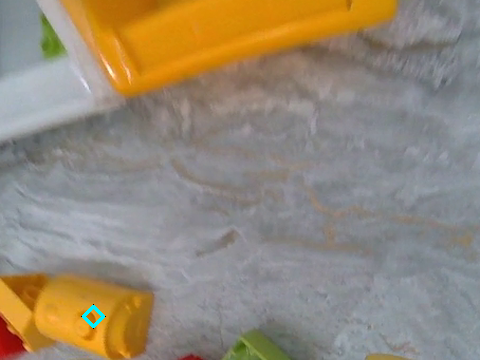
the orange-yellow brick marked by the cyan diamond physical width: 32 millimeters
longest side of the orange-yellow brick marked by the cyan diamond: 56 millimeters
